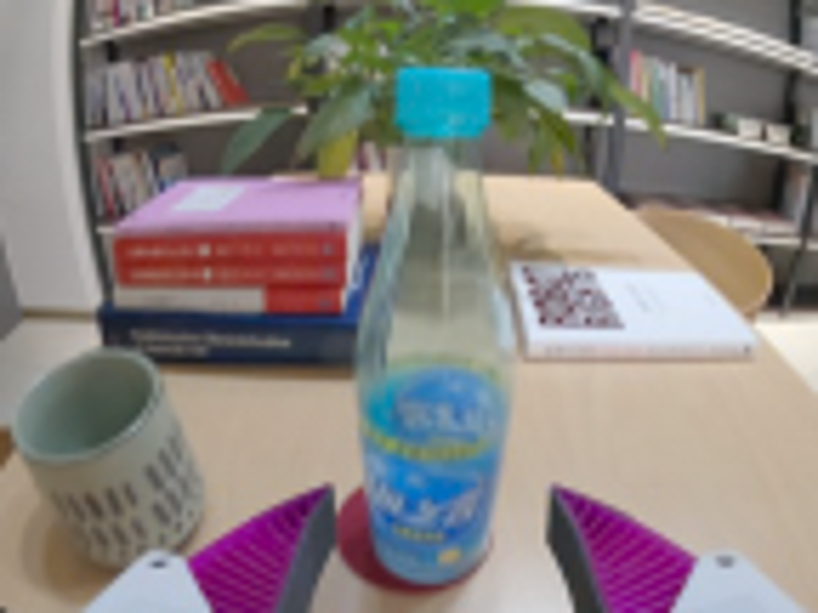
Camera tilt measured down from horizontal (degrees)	28
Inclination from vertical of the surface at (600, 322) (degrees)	89
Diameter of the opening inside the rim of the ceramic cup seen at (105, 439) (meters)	0.088
